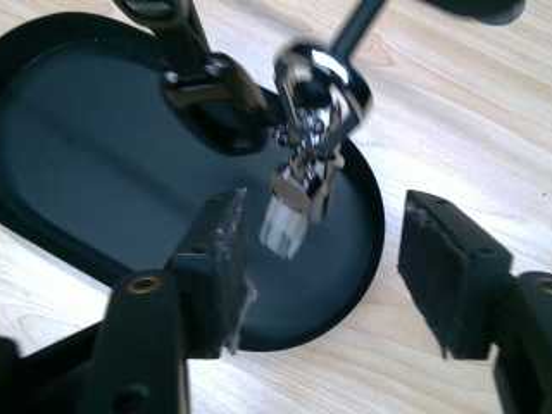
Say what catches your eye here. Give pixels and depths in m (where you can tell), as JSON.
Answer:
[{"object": "black wrench", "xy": [204, 81], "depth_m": 0.159}, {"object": "shiny silver wrench", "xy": [301, 185]}]

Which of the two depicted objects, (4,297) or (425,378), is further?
(4,297)

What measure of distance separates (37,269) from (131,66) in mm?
159

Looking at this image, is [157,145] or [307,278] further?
[157,145]

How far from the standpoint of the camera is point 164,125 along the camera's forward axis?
0.896 feet

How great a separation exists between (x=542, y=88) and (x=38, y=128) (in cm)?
37.0

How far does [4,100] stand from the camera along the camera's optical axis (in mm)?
283

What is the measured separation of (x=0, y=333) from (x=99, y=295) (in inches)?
2.69

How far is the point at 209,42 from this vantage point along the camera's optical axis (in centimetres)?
28.7

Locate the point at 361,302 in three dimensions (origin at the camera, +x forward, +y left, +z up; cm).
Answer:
(24.7, -5.7, -6.4)

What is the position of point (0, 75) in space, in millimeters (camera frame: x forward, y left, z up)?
(274, 195, 94)

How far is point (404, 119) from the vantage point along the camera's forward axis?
26.8cm

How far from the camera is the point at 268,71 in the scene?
0.280 m

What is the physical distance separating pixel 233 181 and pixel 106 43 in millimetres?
144

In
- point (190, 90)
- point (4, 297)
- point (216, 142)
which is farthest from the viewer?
point (4, 297)

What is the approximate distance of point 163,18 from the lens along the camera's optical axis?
128 millimetres

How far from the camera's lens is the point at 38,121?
0.279 m

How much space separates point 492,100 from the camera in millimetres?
267
